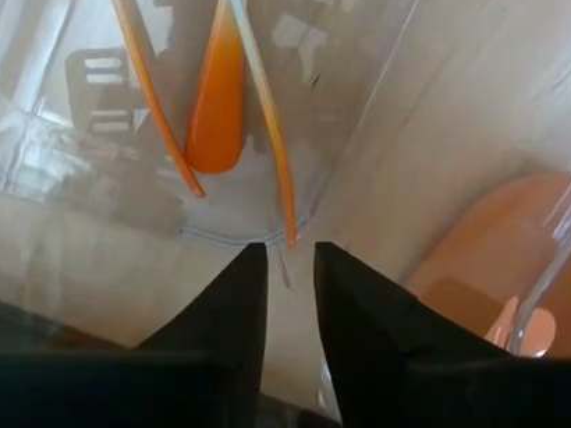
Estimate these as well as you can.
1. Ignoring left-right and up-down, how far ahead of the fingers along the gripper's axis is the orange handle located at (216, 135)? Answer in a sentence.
The orange handle located at (216, 135) lies ahead of the gripper tips, along the gripper axis, by 1.6 inches.
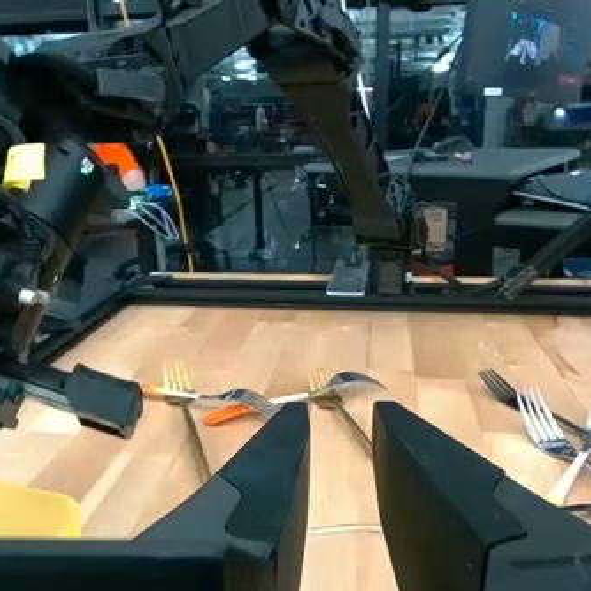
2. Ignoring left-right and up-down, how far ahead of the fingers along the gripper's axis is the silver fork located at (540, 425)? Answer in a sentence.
The silver fork located at (540, 425) lies ahead of the gripper tips, along the gripper axis, by 12.1 inches.
